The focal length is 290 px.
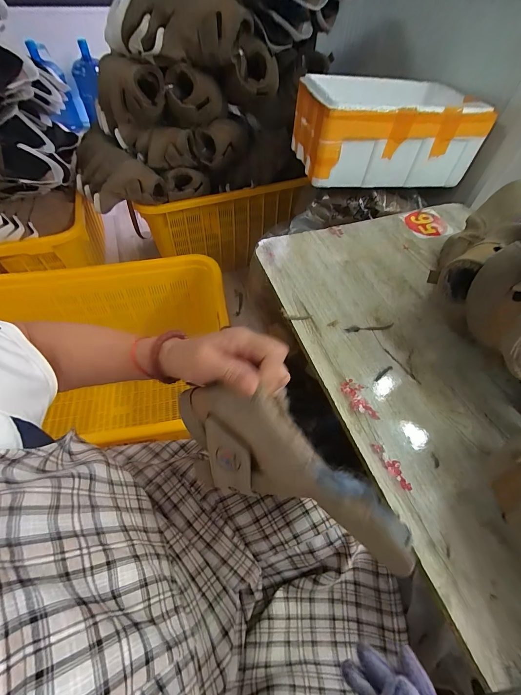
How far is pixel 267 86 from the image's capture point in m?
0.879

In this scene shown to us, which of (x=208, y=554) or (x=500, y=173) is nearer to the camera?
(x=208, y=554)

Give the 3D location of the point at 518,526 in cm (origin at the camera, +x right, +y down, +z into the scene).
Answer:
(28.5, 19.8, 32.5)

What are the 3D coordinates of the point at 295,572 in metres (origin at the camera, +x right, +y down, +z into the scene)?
(0.046, 0.298, 0.390)

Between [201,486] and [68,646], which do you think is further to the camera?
[201,486]

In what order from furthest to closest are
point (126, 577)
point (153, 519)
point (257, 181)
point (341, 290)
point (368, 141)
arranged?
1. point (257, 181)
2. point (368, 141)
3. point (341, 290)
4. point (153, 519)
5. point (126, 577)

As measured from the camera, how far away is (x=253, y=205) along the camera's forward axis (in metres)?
1.182

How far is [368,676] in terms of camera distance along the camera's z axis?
0.817 feet

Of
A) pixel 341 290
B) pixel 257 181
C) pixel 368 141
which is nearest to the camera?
pixel 341 290

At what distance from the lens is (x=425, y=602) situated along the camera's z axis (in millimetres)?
637

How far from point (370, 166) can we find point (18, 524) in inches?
34.61

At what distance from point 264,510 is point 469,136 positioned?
91.4 cm

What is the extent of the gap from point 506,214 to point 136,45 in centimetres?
97.4

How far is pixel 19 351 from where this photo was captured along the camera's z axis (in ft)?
0.872

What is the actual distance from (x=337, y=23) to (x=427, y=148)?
2.436ft

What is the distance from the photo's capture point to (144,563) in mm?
222

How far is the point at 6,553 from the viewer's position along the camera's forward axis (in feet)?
0.498

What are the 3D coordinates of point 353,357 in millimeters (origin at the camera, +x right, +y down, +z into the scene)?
(156, 17, 495)

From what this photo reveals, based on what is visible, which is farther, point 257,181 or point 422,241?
point 257,181

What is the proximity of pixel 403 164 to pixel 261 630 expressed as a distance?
949mm

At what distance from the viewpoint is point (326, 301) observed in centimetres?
56.3

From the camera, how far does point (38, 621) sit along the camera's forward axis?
140 millimetres

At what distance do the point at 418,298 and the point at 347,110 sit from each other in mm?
418
